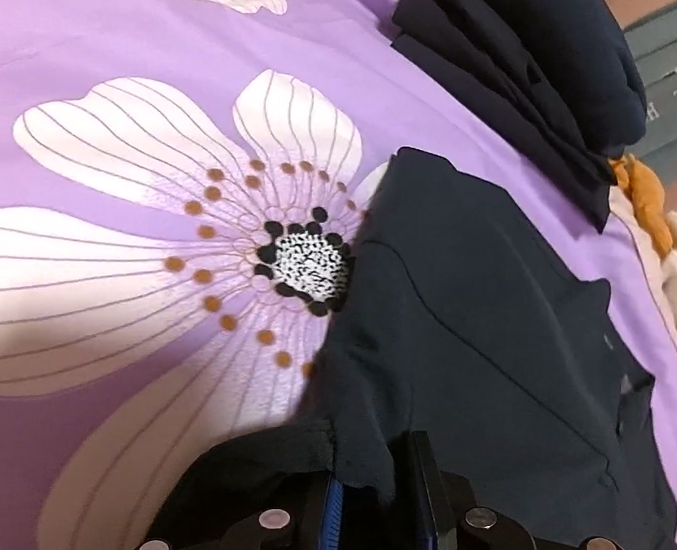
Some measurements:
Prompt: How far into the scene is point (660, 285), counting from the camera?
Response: 445 millimeters

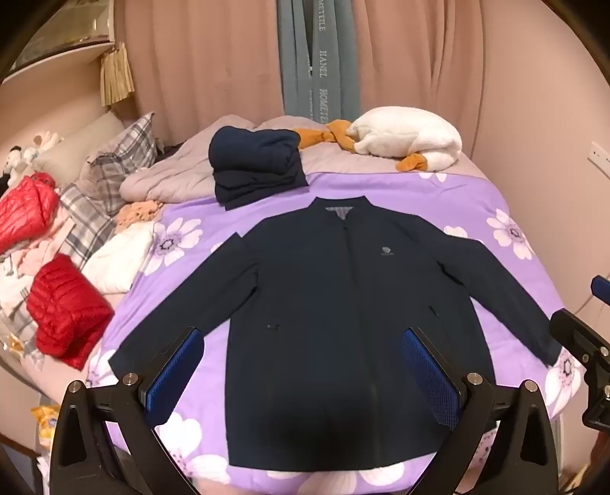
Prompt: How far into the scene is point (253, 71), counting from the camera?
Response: 977 millimeters

